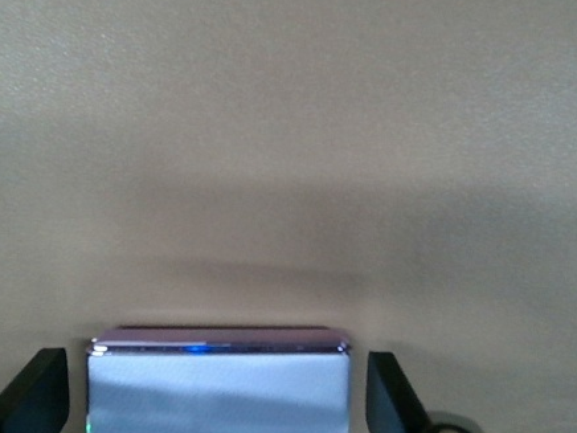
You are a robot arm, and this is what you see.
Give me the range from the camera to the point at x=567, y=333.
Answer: ~16.4 centimeters
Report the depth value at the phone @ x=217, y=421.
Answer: ~14.5 centimeters
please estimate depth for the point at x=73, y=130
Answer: ~14.3 centimeters
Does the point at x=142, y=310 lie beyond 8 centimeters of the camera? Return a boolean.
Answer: True
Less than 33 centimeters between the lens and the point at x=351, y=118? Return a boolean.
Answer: True
